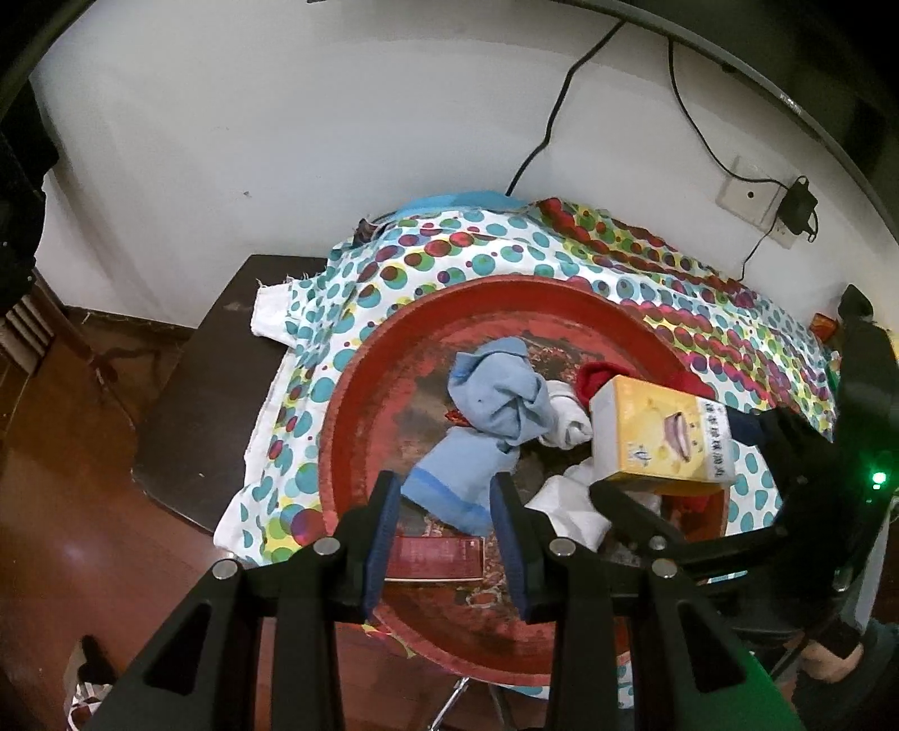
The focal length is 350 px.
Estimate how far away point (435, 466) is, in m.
0.218
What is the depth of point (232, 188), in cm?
46.2
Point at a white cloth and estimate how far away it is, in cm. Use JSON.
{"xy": [572, 430], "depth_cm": 21.5}
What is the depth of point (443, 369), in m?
0.293
